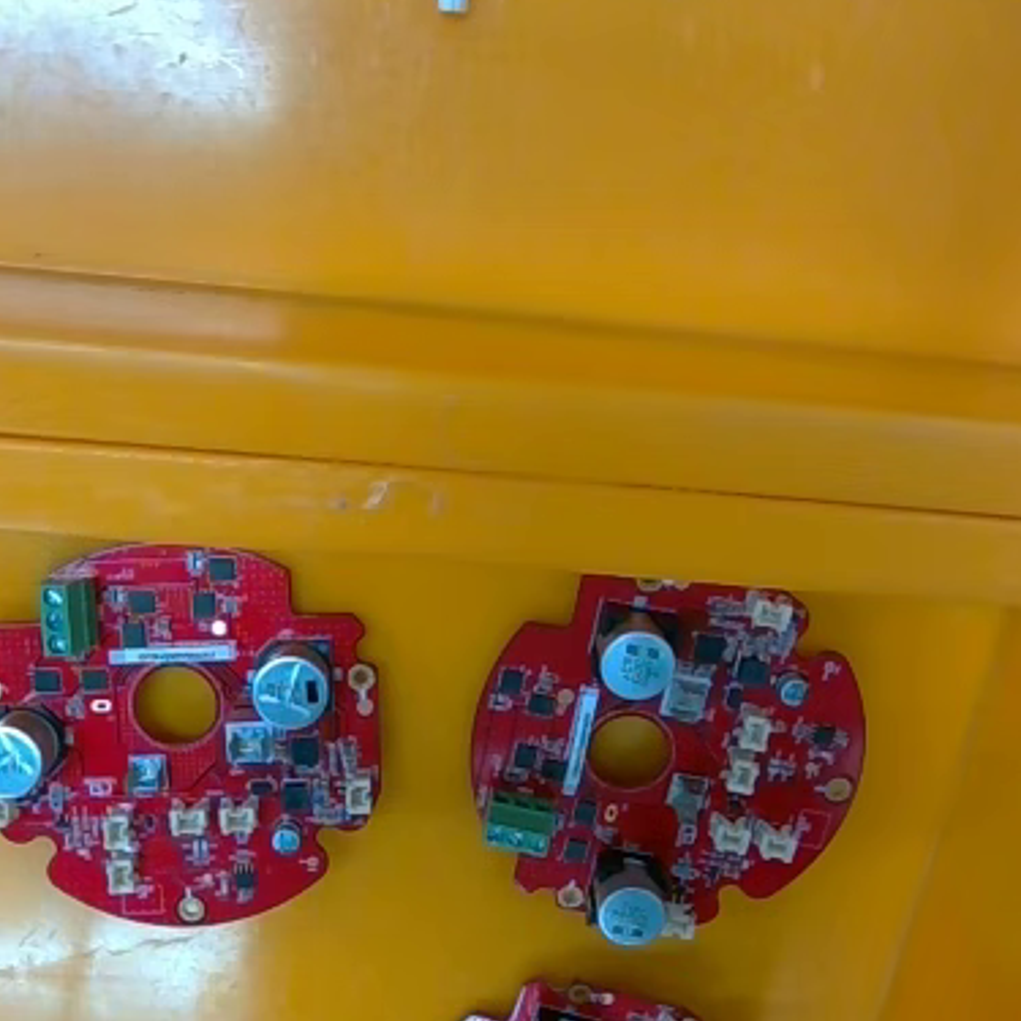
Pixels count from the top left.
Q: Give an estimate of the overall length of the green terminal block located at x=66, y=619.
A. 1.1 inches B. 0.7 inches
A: B
